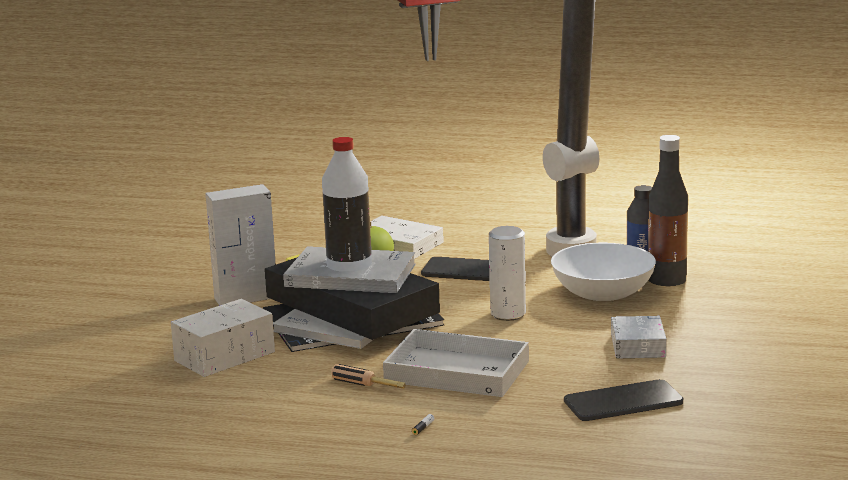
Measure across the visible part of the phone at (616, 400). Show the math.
Physical size ≈ 14.8 cm
Opposite edges: (570, 408), (676, 391)
Apparent size = √((676 - 570)² + (408 - 391)²) = 107 px
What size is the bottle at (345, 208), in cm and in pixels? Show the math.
Physical size ≈ 19.8 cm
Opposite edges: (342, 137), (349, 271)
Apparent size = √((349 - 342)² + (271 - 137)²) = 134 px
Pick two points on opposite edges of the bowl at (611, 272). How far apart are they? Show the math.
Physical size ≈ 14.7 cm
Opposite edges: (554, 272), (652, 272)
Apparent size = 652 - 554 = 98 px
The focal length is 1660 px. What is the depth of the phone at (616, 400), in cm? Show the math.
Depth = focal length · physical size / apparent size = 1660 · 14.8 / 107 = 229.6 cm
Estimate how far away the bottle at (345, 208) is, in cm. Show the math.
Depth = focal length · physical size / apparent size = 1660 · 19.8 / 134 = 245.3 cm
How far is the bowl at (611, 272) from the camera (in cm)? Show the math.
Depth = focal length · physical size / apparent size = 1660 · 14.7 / 98 = 249.0 cm
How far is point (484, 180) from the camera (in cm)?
309.2
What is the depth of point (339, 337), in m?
2.380
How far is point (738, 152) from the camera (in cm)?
319.8
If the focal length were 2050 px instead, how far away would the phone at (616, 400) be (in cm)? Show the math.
Depth = focal length · physical size / apparent size = 2050 · 14.8 / 107 = 283.6 cm
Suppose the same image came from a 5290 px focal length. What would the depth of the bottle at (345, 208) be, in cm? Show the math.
Depth = focal length · physical size / apparent size = 5290 · 19.8 / 134 = 781.7 cm
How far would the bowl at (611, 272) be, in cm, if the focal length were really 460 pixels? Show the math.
Depth = focal length · physical size / apparent size = 460 · 14.7 / 98 = 69.0 cm
